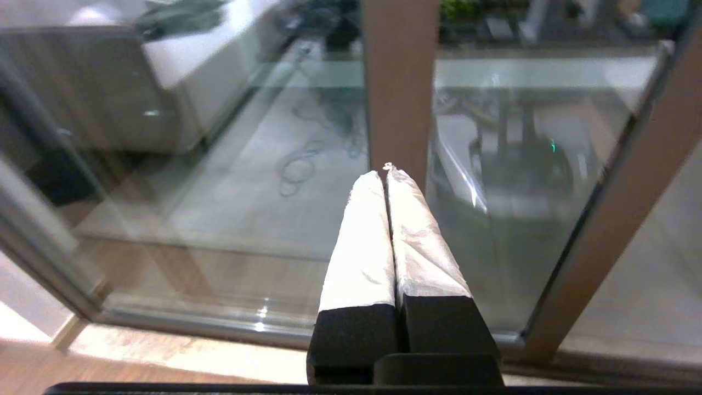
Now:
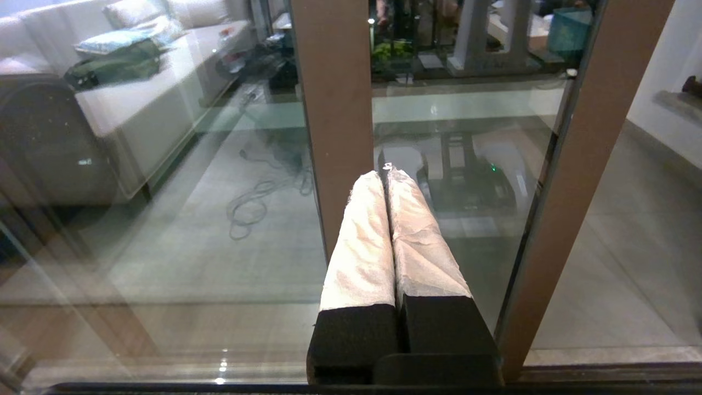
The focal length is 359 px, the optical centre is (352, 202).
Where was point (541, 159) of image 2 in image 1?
[611, 141]
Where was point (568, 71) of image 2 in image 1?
[661, 42]
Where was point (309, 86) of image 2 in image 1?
[371, 46]
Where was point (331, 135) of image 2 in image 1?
[385, 100]
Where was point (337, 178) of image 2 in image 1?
[389, 142]
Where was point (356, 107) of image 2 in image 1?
[413, 72]
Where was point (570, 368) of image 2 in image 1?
[609, 358]
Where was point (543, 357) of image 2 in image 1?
[580, 344]
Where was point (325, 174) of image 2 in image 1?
[375, 139]
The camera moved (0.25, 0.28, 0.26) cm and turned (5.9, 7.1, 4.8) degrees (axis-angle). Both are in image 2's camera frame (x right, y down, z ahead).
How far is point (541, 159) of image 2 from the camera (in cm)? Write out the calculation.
Match in image 1: (611, 141)
Lens distortion: small
Corrected for the turn = (611, 141) rotated by (-5.9, -7.1, -4.8) degrees = (542, 164)
Parallax in y = 164 - 159 = 5 px, too small to triangulate
Depth by eye: about 55.0 cm
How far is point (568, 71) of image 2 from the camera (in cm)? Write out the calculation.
Match in image 1: (661, 42)
Lens distortion: small
Corrected for the turn = (661, 42) rotated by (-5.9, -7.1, -4.8) degrees = (570, 76)
Parallax in y = 76 - 71 = 5 px, too small to triangulate
Depth by eye: about 46.0 cm
